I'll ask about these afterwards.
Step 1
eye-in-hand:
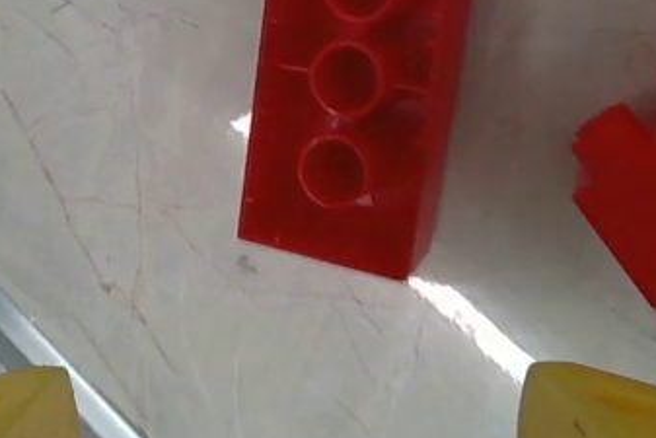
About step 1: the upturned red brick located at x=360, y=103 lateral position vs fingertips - right 1.1 cm
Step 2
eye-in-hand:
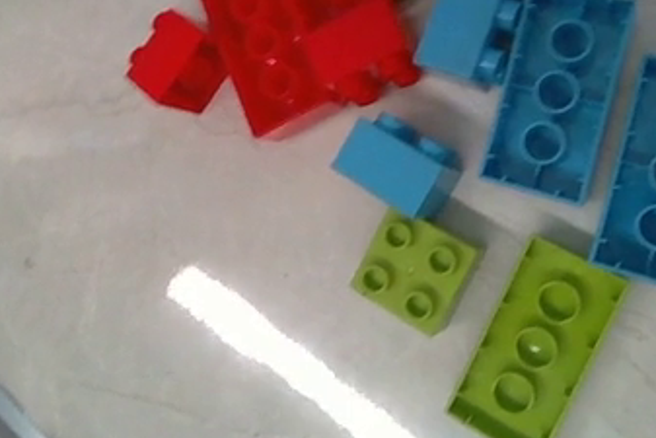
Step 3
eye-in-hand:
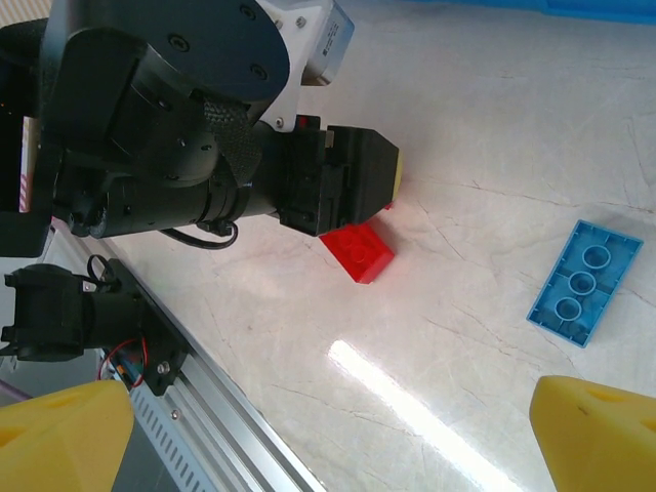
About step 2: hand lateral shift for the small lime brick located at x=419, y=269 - right 4.1 cm
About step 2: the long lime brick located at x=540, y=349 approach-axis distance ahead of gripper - 11.3 cm
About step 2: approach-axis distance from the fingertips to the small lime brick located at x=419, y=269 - 13.0 cm
